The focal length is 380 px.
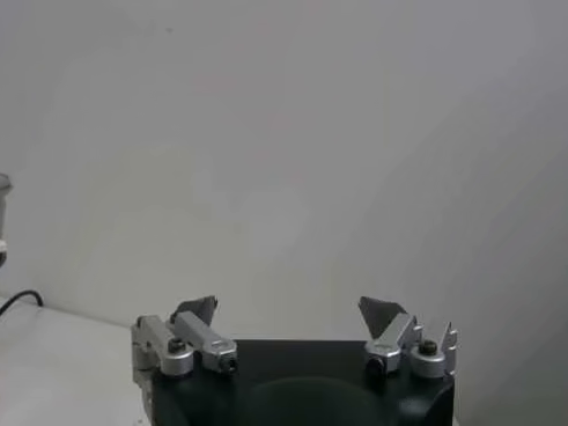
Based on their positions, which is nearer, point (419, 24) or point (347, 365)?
point (347, 365)

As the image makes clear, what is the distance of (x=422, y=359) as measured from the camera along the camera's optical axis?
0.148 m

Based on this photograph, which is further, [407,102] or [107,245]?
[107,245]

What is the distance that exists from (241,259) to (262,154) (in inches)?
6.22

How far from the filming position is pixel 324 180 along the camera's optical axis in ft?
1.784

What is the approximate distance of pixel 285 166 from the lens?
547 millimetres

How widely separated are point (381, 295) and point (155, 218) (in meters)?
0.354

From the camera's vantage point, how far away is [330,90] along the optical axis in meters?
0.535

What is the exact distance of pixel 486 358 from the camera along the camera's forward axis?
548mm

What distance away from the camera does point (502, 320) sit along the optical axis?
0.541 metres

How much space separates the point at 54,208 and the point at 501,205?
66.5 centimetres

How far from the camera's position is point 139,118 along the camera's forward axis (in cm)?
56.5

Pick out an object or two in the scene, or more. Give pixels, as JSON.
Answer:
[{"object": "black cable", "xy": [9, 301]}]

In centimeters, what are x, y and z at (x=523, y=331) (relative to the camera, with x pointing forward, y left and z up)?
(54.0, -33.7, -16.7)

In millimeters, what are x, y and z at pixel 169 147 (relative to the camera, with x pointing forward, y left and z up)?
(563, 172, 98)

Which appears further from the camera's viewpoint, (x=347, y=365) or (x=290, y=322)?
(x=290, y=322)

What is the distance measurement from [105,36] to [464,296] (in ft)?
2.150

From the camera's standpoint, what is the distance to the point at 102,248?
1.907 feet
